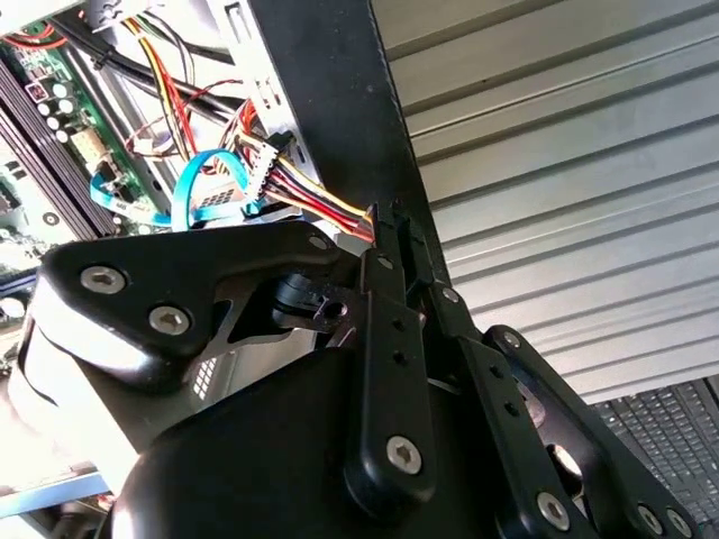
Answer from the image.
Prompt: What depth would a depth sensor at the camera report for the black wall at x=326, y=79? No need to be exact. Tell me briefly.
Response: 145 mm from the camera.

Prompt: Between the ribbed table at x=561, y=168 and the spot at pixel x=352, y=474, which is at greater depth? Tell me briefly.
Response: It's the ribbed table at x=561, y=168.

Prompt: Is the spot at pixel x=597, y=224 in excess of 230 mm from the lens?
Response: yes

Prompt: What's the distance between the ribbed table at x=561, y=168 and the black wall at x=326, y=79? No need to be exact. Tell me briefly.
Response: About 266 mm, straight-line.

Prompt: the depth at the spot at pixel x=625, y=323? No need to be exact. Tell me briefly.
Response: Estimated at 437 mm.

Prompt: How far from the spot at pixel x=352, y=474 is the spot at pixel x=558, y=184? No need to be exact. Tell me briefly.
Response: Just about 349 mm.

